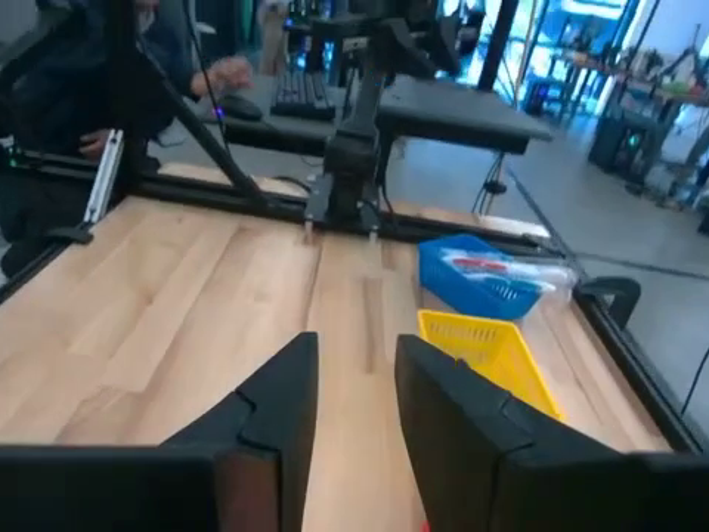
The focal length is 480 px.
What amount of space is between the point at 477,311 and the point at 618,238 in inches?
124.99

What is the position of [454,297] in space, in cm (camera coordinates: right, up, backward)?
(13.1, -4.2, -64.8)

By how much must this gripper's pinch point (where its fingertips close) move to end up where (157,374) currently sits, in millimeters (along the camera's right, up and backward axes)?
(-194, -86, -340)

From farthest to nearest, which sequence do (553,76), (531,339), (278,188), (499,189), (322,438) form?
(553,76), (499,189), (278,188), (531,339), (322,438)

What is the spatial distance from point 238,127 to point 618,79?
15.199ft

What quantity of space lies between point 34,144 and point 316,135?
0.534 m

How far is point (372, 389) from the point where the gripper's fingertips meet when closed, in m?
0.397

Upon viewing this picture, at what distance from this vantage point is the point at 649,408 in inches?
21.54

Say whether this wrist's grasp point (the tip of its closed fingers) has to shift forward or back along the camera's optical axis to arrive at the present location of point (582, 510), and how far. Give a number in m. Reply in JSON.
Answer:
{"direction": "back", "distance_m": 0.065}

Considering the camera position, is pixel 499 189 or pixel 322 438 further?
pixel 499 189

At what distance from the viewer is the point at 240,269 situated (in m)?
0.637

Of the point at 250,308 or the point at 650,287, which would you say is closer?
the point at 250,308

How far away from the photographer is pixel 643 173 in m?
4.309

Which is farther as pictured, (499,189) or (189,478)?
(499,189)

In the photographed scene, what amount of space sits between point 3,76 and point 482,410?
0.872 metres

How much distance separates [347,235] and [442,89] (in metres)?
0.739

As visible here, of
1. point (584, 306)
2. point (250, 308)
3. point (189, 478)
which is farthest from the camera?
point (584, 306)

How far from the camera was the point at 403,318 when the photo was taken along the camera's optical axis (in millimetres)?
614

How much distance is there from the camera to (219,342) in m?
0.507

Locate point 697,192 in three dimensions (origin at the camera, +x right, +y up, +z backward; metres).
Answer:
(2.772, 0.592, -4.055)

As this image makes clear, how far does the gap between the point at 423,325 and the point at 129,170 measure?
0.542 m

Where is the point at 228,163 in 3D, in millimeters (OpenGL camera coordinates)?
(-200, 162, -744)

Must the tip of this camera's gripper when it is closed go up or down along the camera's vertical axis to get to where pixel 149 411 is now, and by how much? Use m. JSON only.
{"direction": "down", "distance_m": 0.110}

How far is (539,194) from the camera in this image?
3896mm

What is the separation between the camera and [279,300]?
23.36 inches

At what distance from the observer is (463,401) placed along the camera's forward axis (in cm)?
7.3

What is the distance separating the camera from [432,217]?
2.920 feet
